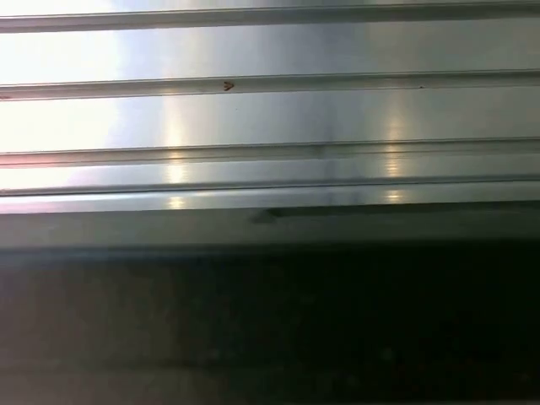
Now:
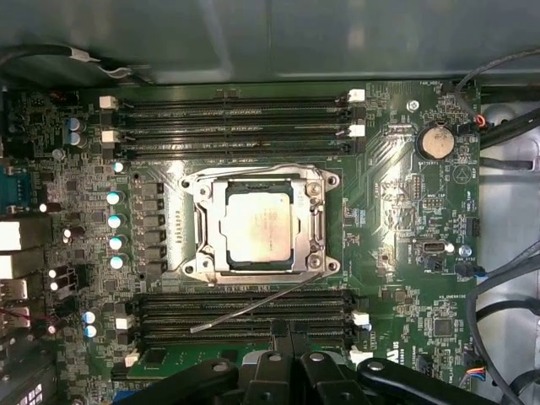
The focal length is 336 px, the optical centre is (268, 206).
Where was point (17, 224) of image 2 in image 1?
out of view
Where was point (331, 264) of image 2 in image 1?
out of view
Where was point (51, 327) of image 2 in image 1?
out of view
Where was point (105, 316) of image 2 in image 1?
out of view
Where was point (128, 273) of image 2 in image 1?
out of view
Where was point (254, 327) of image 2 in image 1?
out of view
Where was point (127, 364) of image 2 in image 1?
out of view
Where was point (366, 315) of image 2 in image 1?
out of view
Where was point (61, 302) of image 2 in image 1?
out of view
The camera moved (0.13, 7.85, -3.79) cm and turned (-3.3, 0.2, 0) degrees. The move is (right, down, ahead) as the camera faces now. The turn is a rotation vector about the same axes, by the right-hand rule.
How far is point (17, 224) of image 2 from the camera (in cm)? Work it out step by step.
Same point in image 1: out of view, so can't triangulate
Depth ≈ 18.9 cm
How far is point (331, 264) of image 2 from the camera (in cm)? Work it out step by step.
Same point in image 1: out of view, so can't triangulate
Depth ≈ 22.0 cm
